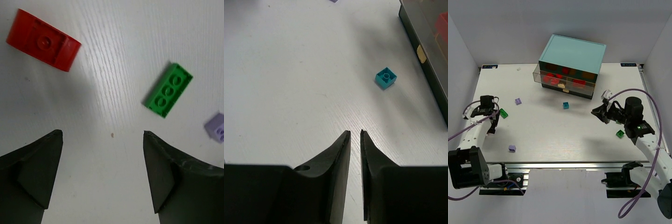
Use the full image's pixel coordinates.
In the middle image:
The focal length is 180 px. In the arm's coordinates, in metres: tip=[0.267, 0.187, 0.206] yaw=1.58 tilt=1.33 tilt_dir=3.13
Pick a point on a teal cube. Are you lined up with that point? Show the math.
Teal cube: pixel (386, 78)
Where the gripper would land if it went straight down: (349, 170)
Gap right in the image ~ 0.068 m
Gap up in the image ~ 0.182 m
Image right, in the arm's axes = (cos(yaw), sin(yaw)) = (cos(1.58), sin(1.58)) = (-0.009, 1.000)
Image up, in the arm's axes = (-sin(yaw), cos(yaw)) = (-1.000, -0.009)
Move = gap right * image right + gap up * image up = 0.068 * (-0.009, 1.000) + 0.182 * (-1.000, -0.009) = (-0.183, 0.066) m
New position = tip + move = (0.267, 0.187) + (-0.183, 0.066) = (0.084, 0.253) m
Length of the move = sqrt((-0.183)**2 + 0.066**2) = 0.195 m
Lined up (within 0.02 m)? 0.195 >= 0.02, so no
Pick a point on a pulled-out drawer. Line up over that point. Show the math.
Pulled-out drawer: pixel (428, 42)
Where the gripper would land if it went straight down: (349, 170)
Gap right in the image ~ 0.089 m
Gap up in the image ~ 0.131 m
Image right, in the arm's axes = (cos(yaw), sin(yaw)) = (cos(1.58), sin(1.58)) = (-0.009, 1.000)
Image up, in the arm's axes = (-sin(yaw), cos(yaw)) = (-1.000, -0.009)
Move = gap right * image right + gap up * image up = 0.089 * (-0.009, 1.000) + 0.131 * (-1.000, -0.009) = (-0.132, 0.088) m
New position = tip + move = (0.267, 0.187) + (-0.132, 0.088) = (0.135, 0.275) m
Length of the move = sqrt((-0.132)**2 + 0.088**2) = 0.159 m
Lined up before moving (within 0.02 m)? 0.159 >= 0.02, so no
